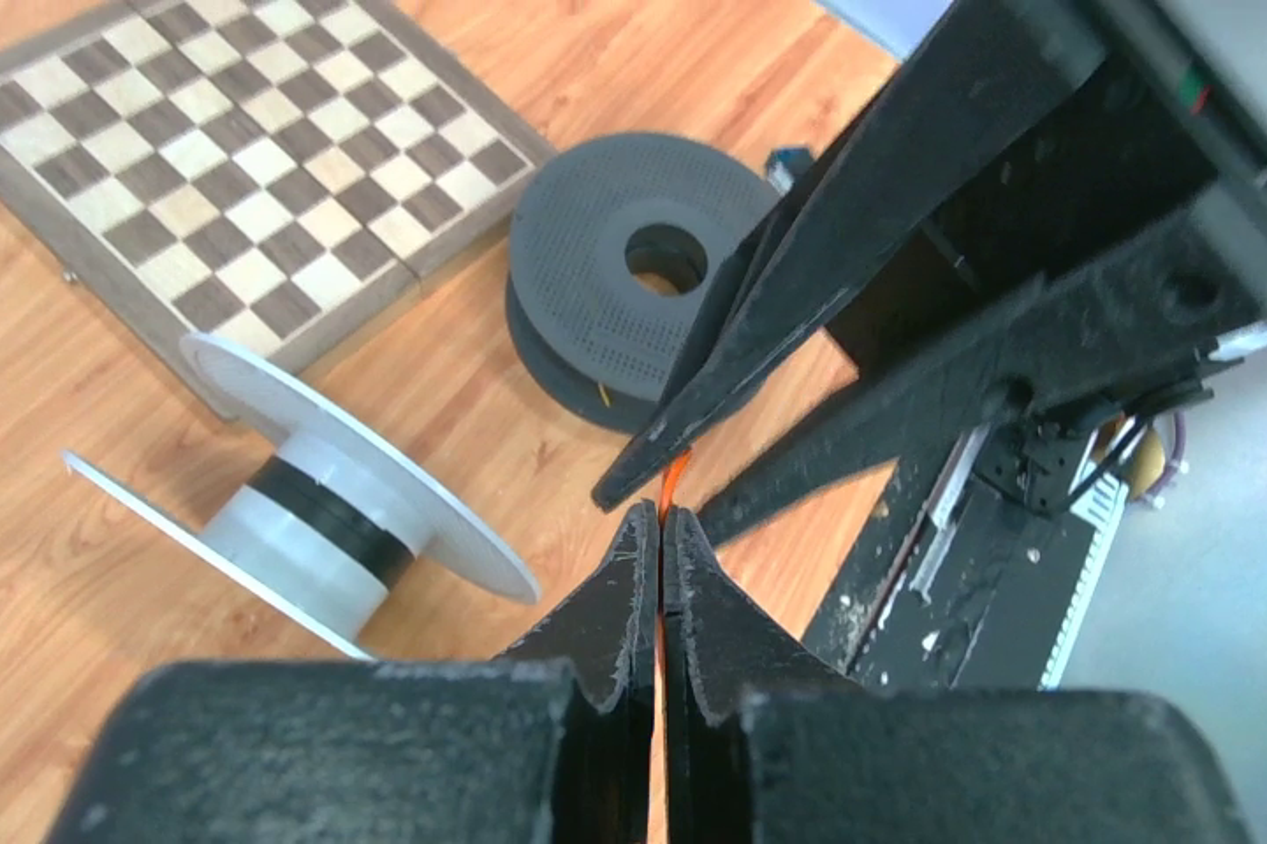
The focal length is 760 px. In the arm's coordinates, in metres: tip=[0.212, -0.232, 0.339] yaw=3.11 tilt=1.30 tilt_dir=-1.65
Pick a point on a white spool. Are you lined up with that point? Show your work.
White spool: at (257, 544)
Spot straight below the gripper: (556, 674)
Gap right in the picture ≈ -0.131 m
Gap up in the picture ≈ 0.033 m
Picture right, in the arm's axes = (cos(yaw), sin(yaw)) = (cos(3.11), sin(3.11)) = (-1.000, 0.032)
Picture up, in the arm's axes = (-sin(yaw), cos(yaw)) = (-0.032, -1.000)
Move = gap right × picture right + gap up × picture up = -0.131 × (-1.000, 0.032) + 0.033 × (-0.032, -1.000) = (0.130, -0.037) m
Target = tip + move = (0.212, -0.232) + (0.130, -0.037) = (0.342, -0.269) m
Length of the move = √(0.130² + (-0.037)²) = 0.135 m
Lined up (within 0.02 m)? 0.135 ≥ 0.02, so no
